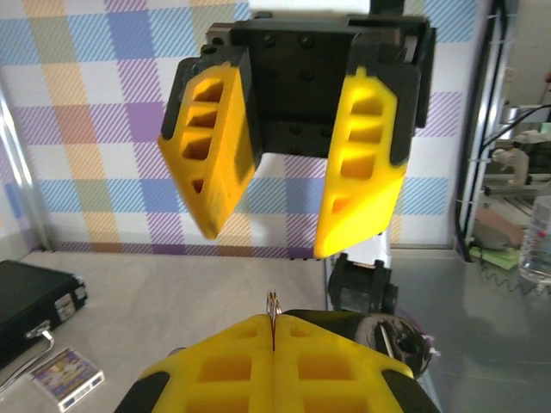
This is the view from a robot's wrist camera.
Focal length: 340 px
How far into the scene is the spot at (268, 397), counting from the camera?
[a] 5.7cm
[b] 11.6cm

a

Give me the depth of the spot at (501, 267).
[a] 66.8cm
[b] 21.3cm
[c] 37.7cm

a

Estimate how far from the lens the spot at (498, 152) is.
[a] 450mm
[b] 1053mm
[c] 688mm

b

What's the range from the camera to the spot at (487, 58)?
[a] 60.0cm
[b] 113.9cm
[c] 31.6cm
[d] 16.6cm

a

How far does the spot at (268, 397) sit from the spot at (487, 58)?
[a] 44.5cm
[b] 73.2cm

b

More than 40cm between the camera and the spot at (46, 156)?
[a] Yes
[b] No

a

